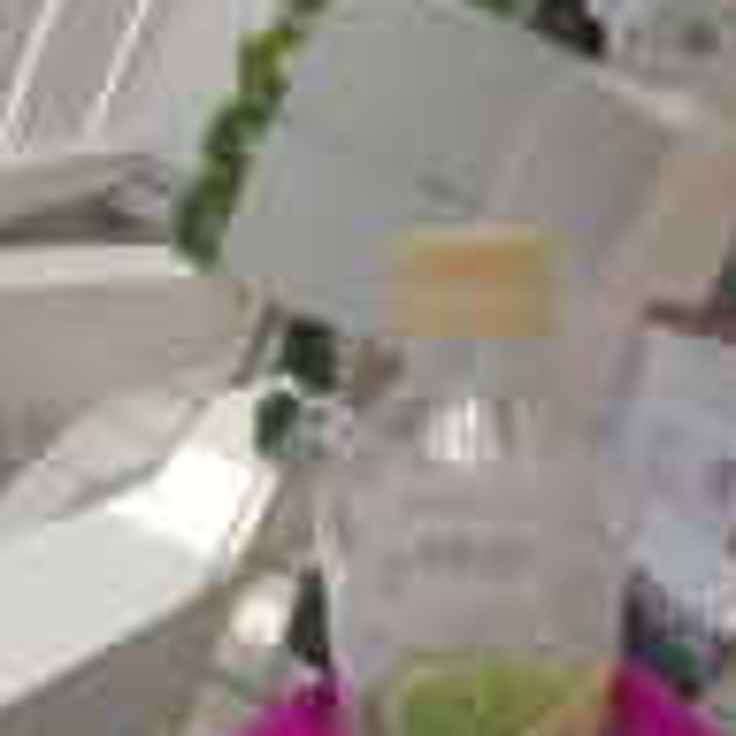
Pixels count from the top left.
The spot at (134, 72) sits 7.7 m from the camera.
The spot at (693, 463) and the spot at (95, 394) differ in depth, and the closer of them is the spot at (693, 463).
Straight-line distance, the spot at (19, 264) to the spot at (134, 72): 3.2 m.
Between the spot at (19, 264) and the spot at (502, 601), the lens is nearest to the spot at (502, 601).
Measured from the camera, the farther of the spot at (295, 486) and the spot at (686, 226) is the spot at (295, 486).
Going straight from the spot at (502, 601) to the spot at (693, 463) covers 0.4 m.
